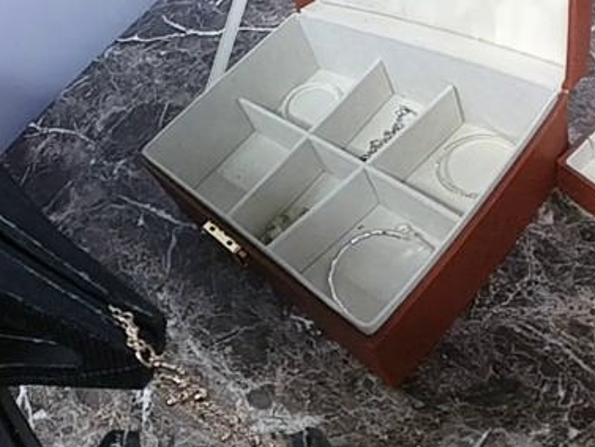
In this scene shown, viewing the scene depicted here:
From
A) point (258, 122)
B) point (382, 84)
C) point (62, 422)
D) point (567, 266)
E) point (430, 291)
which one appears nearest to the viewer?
point (430, 291)

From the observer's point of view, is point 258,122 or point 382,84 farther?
point 258,122

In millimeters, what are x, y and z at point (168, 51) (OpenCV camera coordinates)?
(-145, -195, 580)

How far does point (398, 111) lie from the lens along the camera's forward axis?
0.38m

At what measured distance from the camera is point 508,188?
0.835 feet

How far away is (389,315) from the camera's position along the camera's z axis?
0.769 ft

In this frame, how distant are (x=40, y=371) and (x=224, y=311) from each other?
0.752 ft

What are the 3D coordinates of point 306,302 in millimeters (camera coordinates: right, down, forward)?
(5, 41, 279)

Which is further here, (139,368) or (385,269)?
(385,269)

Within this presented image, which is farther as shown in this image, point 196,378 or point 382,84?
point 382,84

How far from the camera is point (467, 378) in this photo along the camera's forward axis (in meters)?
0.26

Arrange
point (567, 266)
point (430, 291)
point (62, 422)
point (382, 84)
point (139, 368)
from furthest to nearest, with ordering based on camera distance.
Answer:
point (382, 84) → point (62, 422) → point (567, 266) → point (430, 291) → point (139, 368)

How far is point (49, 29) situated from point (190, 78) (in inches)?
10.60

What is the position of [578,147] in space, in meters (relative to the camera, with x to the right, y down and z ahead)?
(0.164, -0.040, 0.285)

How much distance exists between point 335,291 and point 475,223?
0.10 meters

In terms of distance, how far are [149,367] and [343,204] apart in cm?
22.5

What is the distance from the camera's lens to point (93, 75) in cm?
61.8

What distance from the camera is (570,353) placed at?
0.25m

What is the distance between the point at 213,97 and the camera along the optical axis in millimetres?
386

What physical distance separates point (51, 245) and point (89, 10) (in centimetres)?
67.2

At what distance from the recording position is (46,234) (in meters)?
0.11

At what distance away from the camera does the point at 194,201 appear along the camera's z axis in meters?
0.32

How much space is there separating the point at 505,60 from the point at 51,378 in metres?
0.29
